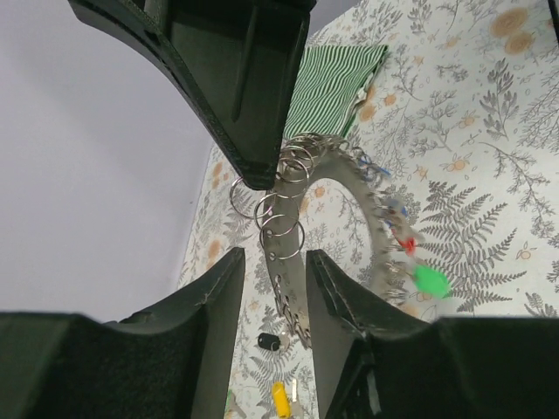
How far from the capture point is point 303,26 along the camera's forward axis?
0.147m

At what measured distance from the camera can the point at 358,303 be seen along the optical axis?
0.086m

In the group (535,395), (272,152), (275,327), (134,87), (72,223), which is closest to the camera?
(535,395)

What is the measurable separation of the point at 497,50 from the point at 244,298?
0.501 metres

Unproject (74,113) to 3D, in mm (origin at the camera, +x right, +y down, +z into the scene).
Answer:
(-424, -207, 689)

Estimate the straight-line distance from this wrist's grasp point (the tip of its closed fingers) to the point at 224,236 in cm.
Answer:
55.4

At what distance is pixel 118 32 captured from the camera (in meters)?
0.153

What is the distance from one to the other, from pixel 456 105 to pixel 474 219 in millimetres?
158

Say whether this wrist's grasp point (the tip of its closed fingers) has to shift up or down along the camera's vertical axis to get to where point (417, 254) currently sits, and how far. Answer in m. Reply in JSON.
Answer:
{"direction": "down", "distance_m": 0.028}

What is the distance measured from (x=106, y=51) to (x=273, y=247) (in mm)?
801

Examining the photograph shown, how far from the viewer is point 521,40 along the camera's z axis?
394 mm

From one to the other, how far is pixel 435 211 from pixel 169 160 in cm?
63.9

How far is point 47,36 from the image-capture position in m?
0.678

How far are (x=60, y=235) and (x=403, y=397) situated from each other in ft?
2.389

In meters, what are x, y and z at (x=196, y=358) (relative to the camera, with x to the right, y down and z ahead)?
(-0.018, 0.030, 0.070)

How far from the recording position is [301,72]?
0.690 meters

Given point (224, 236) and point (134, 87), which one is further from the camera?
point (134, 87)

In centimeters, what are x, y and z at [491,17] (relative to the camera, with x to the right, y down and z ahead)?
(27.2, -25.5, 43.5)

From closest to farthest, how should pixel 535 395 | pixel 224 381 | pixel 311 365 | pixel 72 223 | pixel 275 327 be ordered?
1. pixel 535 395
2. pixel 224 381
3. pixel 311 365
4. pixel 275 327
5. pixel 72 223

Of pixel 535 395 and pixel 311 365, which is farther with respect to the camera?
pixel 311 365

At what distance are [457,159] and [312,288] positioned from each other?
1.120ft

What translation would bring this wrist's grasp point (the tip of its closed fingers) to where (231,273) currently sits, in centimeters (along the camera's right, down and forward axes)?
(-1.3, 0.1, -3.6)

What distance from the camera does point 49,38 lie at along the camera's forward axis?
2.225ft

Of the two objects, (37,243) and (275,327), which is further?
(37,243)

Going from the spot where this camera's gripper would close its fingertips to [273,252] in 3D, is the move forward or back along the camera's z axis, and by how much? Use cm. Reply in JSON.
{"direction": "forward", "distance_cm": 2.7}

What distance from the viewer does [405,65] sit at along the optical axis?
0.509 m

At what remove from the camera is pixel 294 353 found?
18.10 inches
